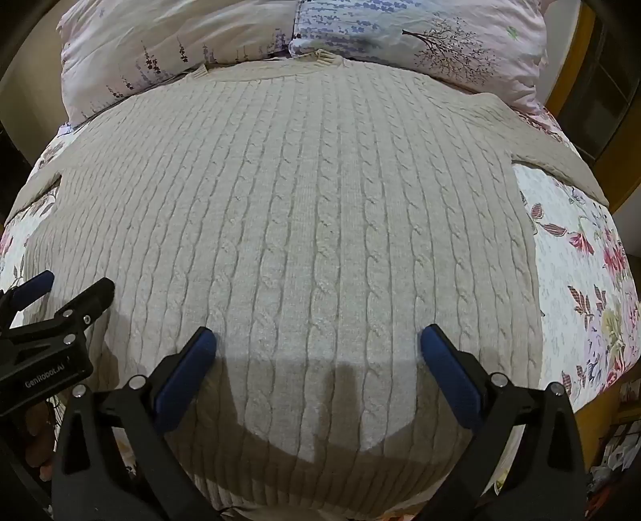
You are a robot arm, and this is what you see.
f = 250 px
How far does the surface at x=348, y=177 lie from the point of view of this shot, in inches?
5.9 inches.
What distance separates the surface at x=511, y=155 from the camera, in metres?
0.175 metres.
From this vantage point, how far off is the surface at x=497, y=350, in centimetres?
10.0 centimetres.
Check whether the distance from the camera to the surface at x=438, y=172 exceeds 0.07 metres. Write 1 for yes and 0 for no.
1
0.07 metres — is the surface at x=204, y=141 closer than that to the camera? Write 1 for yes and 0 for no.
0
